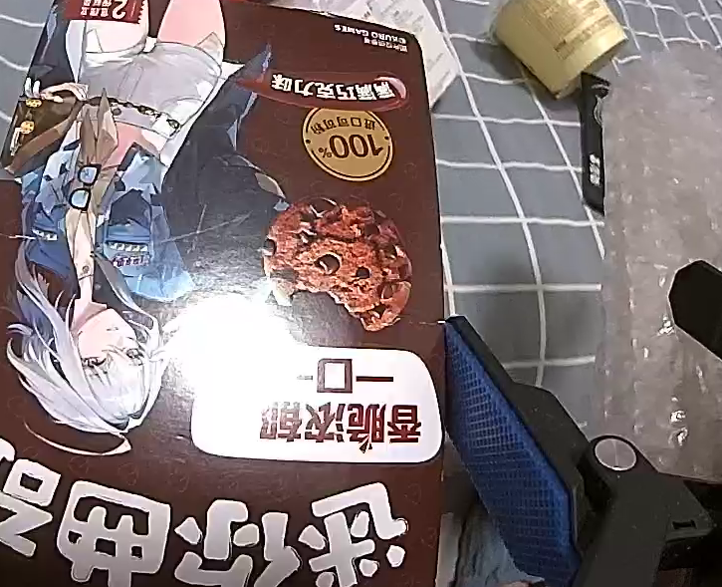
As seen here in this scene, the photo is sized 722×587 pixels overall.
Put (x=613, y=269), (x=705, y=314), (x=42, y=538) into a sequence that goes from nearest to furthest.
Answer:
(x=42, y=538)
(x=705, y=314)
(x=613, y=269)

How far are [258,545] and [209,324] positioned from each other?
0.038m

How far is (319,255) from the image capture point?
0.367 ft

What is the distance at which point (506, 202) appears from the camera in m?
0.320

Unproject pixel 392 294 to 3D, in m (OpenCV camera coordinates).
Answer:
(0.006, 0.000, 0.114)

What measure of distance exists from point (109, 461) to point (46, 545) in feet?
0.058

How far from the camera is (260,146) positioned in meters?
0.115

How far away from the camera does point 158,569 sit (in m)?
0.087

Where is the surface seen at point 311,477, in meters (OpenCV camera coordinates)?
(-0.007, 0.031, 0.099)

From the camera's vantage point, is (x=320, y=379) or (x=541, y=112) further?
(x=541, y=112)

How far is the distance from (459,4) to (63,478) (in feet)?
1.332

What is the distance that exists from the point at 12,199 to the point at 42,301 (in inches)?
0.83

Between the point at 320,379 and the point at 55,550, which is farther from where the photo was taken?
the point at 320,379

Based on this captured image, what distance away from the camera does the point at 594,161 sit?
0.350 metres

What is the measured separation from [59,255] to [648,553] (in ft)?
0.337

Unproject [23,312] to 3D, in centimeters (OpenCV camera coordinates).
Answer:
(-5.6, 0.5, 9.2)

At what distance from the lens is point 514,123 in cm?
35.5

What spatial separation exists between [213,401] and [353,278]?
3.4 cm

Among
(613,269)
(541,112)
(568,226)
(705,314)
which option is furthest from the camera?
(541,112)

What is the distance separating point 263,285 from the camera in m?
0.107

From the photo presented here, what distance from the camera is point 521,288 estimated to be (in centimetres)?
30.1

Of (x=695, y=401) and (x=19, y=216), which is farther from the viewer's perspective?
(x=695, y=401)

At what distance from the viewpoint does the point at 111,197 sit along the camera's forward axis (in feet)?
0.337
